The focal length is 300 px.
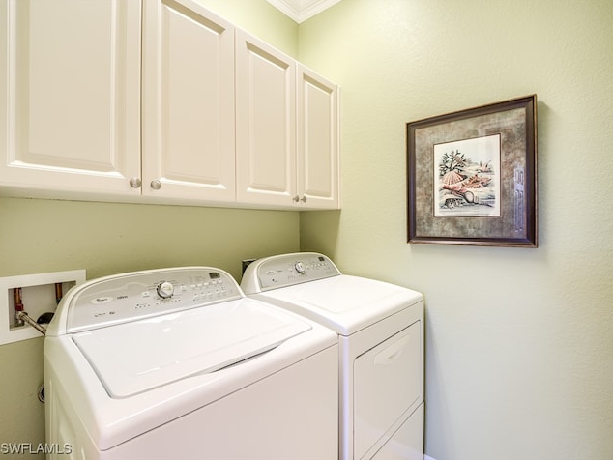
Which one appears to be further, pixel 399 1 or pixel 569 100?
pixel 399 1

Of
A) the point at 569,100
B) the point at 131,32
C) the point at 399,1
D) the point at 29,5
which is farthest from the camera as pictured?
the point at 399,1

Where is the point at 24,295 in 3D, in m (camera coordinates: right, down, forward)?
(-0.98, 0.23, 1.03)

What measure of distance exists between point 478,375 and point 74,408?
5.04 feet

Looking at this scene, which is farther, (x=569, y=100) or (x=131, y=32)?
(x=569, y=100)

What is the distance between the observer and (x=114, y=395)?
61cm

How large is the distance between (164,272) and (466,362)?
4.74 feet

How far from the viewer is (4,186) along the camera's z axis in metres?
0.79

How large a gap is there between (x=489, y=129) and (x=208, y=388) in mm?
1442

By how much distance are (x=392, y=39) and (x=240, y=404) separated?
1838 millimetres

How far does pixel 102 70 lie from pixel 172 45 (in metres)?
0.28

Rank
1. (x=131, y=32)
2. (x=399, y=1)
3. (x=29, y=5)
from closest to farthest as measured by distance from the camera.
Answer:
(x=29, y=5) → (x=131, y=32) → (x=399, y=1)

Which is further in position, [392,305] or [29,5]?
[392,305]

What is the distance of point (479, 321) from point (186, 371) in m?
1.29

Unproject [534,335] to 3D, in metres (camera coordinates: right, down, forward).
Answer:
(0.96, 0.45, 1.25)

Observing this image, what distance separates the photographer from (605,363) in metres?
1.10

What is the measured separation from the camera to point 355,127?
5.81ft

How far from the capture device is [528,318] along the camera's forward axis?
49.5 inches

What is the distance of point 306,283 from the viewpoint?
5.27 feet

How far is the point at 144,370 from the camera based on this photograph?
2.29 feet

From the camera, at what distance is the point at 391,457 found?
1256 millimetres

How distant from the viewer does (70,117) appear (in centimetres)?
85

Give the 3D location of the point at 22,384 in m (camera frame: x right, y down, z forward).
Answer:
(-0.98, 0.53, 1.02)
